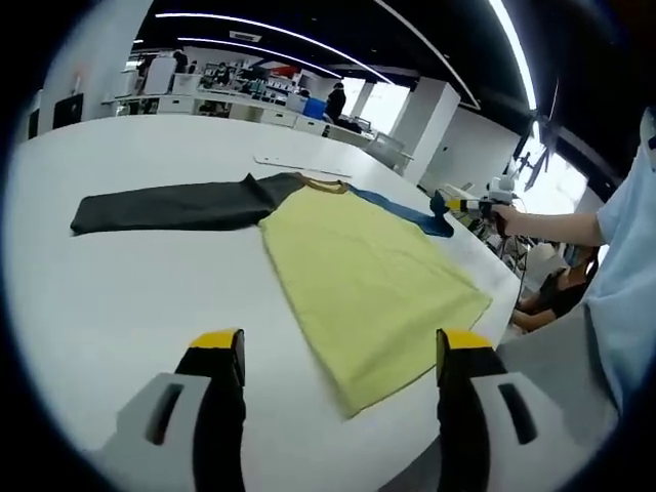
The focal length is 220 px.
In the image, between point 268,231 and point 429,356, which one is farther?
point 268,231

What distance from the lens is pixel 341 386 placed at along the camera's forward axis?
5.79 inches

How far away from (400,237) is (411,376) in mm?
284

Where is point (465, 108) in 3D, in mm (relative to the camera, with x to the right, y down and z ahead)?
(3175, -3288, 3933)

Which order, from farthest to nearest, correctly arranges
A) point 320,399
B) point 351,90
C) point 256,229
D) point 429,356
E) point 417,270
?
point 351,90, point 417,270, point 256,229, point 429,356, point 320,399

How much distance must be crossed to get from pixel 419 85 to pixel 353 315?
17.037ft

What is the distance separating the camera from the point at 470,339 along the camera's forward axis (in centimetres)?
8.8

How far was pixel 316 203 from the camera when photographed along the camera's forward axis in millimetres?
392

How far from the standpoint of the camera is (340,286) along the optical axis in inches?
9.65

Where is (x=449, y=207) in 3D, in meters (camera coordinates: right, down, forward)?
(0.292, -0.086, 0.511)

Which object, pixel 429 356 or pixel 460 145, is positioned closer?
pixel 429 356

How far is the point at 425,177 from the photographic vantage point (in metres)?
4.991

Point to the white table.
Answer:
(113, 308)

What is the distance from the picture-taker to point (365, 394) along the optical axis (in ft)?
0.485

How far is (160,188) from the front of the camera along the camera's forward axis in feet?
0.814

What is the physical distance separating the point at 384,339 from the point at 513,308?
1.381 feet

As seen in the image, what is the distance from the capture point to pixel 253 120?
217.1 cm

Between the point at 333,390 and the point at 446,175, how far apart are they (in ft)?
17.883
